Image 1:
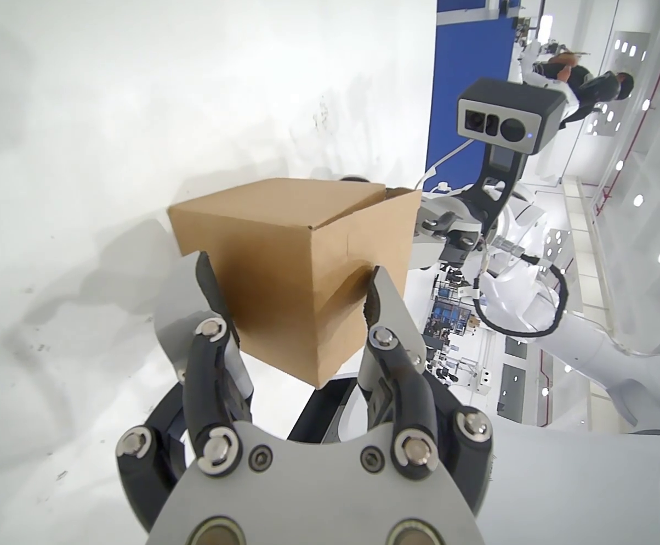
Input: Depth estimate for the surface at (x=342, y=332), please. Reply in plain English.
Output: The scene depth at the surface at (x=342, y=332) is 12.6 centimeters.
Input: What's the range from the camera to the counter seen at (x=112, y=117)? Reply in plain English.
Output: From the lens, the counter seen at (x=112, y=117) is about 9.0 centimeters away.
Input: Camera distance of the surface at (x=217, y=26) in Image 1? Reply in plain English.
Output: As far as I can tell, the surface at (x=217, y=26) in Image 1 is 11.7 centimeters from the camera.
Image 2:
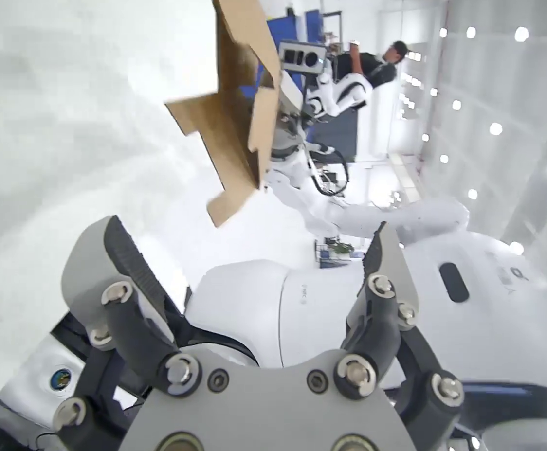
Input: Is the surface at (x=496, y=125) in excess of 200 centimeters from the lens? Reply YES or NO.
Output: YES
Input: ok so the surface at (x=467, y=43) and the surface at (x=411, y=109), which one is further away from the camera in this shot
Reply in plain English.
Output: Between the surface at (x=467, y=43) and the surface at (x=411, y=109), the more distant from the lens is the surface at (x=411, y=109).
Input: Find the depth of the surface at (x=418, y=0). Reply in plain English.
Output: From where the picture was taken, the surface at (x=418, y=0) is about 535.5 centimeters away.
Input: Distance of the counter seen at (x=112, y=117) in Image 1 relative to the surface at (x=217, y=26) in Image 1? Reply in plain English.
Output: The Euclidean distance from the surface at (x=217, y=26) in Image 1 to the counter seen at (x=112, y=117) in Image 1 measures 7.0 centimeters.
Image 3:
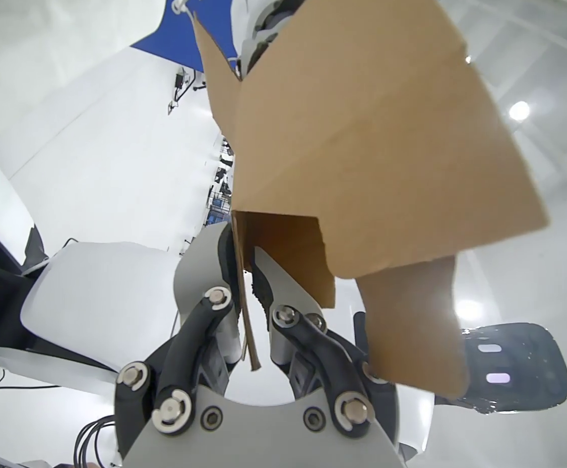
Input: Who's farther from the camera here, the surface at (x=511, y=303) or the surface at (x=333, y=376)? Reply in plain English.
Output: As for the surface at (x=511, y=303) and the surface at (x=333, y=376), the farther away is the surface at (x=511, y=303).
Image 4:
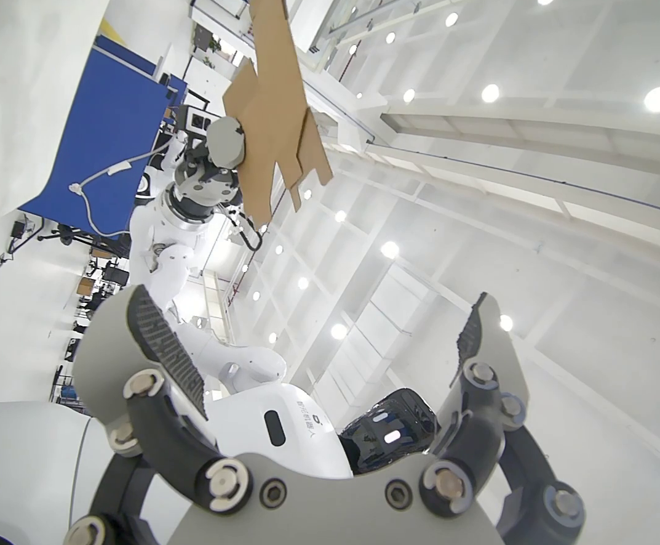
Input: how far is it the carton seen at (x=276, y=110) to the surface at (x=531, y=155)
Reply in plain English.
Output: The surface at (x=531, y=155) lies at a distance from the carton seen at (x=276, y=110) of about 535.3 centimeters.
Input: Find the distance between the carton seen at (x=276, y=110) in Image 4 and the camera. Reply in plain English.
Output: The carton seen at (x=276, y=110) in Image 4 sits 28.4 centimeters from the camera.
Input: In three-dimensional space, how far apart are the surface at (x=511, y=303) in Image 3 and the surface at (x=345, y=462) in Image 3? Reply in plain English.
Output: The 3D distance between the surface at (x=511, y=303) in Image 3 and the surface at (x=345, y=462) in Image 3 comes to 510.8 centimeters.
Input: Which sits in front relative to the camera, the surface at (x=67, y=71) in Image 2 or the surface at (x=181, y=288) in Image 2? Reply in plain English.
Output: From the camera's viewpoint, the closer of the surface at (x=67, y=71) in Image 2 and the surface at (x=181, y=288) in Image 2 is the surface at (x=67, y=71) in Image 2.
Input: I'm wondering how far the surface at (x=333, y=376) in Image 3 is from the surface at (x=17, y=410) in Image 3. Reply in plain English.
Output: From the surface at (x=17, y=410) in Image 3 to the surface at (x=333, y=376) in Image 3 it is 199.1 centimeters.
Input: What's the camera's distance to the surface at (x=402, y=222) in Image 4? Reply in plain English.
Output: From the lens, the surface at (x=402, y=222) in Image 4 is about 605.2 centimeters away.
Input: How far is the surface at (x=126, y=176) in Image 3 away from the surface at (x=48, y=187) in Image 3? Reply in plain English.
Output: Taking depth into account, the surface at (x=126, y=176) in Image 3 and the surface at (x=48, y=187) in Image 3 are 90.9 centimeters apart.
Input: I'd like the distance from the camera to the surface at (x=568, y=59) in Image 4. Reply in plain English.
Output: Relative to the camera, the surface at (x=568, y=59) in Image 4 sits at a depth of 357.3 centimeters.
